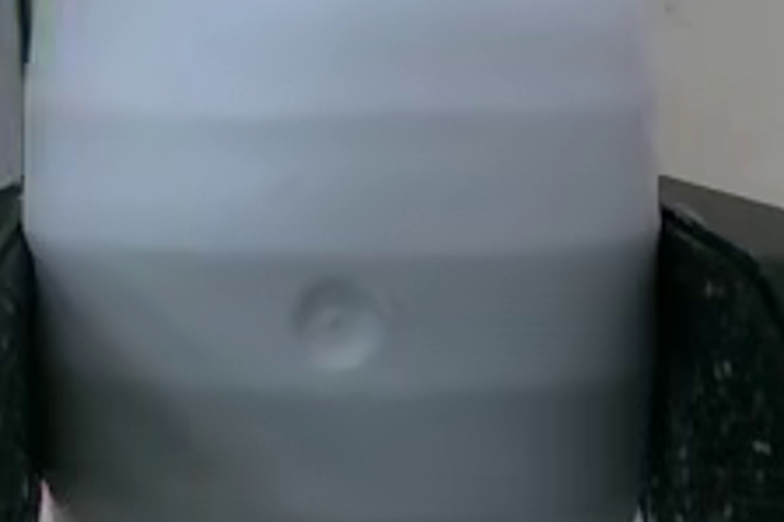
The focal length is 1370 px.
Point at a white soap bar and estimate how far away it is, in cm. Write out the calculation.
Pixel: (341, 155)
Opposite edges: (29, 238), (652, 238)
Span in pixels = 652 - 29 = 623 px
Actual span ≈ 3.9 cm
Depth = focal length * actual span / span in pixels = 1370 * 3.9 / 623 = 8.6 cm
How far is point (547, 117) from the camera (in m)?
0.081
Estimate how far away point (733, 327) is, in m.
0.075
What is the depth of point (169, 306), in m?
0.082
